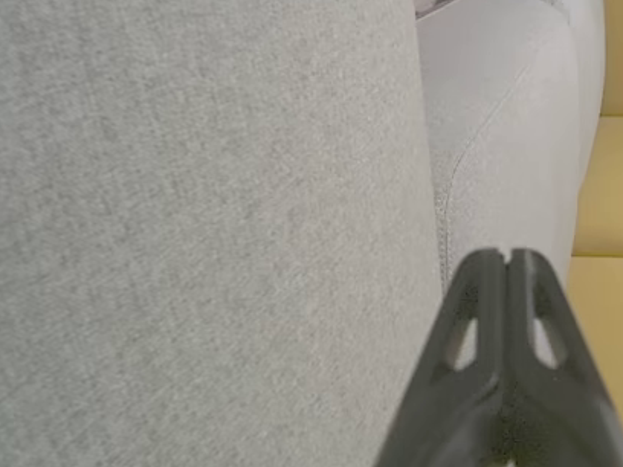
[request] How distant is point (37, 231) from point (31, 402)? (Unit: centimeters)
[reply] ~4.0 cm.
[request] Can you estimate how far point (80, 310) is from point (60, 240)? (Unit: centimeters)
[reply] ~1.9 cm.
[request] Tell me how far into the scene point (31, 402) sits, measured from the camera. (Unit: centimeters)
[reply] ~19.5 cm.
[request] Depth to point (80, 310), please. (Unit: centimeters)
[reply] ~20.8 cm.
